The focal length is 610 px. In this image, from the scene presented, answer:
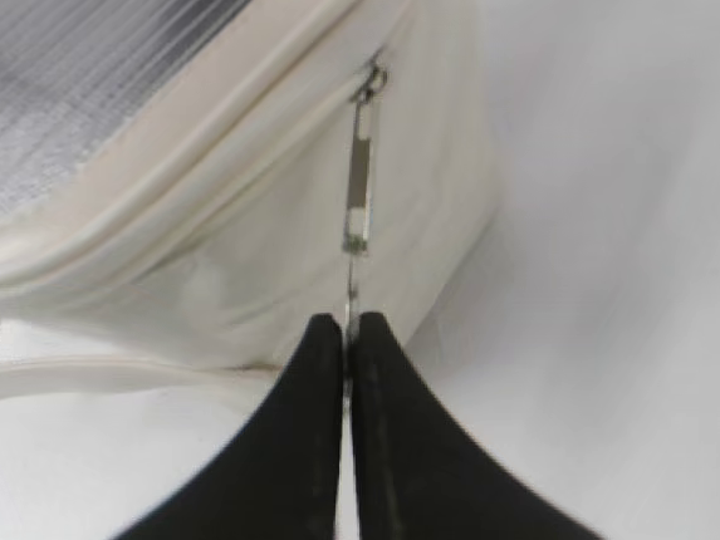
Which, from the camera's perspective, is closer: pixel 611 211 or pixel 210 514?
pixel 210 514

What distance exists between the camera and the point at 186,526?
0.061 metres

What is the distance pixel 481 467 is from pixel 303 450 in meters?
0.021

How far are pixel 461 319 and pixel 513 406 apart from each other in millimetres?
35

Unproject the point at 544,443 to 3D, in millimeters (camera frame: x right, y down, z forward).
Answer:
(59, 55, 200)

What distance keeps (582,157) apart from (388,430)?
0.185 m

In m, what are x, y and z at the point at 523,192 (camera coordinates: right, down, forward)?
(0.063, -0.030, 0.236)

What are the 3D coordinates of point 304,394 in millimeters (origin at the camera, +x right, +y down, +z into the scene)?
(-8, 18, 90)

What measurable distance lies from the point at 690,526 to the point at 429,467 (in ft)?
0.484

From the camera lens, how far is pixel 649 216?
0.720 ft

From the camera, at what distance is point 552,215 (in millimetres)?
229

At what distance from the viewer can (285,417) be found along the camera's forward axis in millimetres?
84

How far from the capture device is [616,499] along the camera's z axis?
190 millimetres

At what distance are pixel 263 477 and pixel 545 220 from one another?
182 mm

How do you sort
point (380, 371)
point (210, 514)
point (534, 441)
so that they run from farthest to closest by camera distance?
point (534, 441) > point (380, 371) > point (210, 514)

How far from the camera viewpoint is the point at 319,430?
0.082 meters

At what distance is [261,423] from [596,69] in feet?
0.724

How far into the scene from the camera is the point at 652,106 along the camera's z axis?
23.5 centimetres

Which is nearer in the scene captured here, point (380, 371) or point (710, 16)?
point (380, 371)

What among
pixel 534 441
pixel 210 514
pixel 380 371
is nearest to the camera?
pixel 210 514

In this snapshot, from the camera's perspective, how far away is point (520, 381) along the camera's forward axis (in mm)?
209

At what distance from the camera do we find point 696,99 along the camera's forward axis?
0.231m

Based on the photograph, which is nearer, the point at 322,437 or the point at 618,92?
the point at 322,437
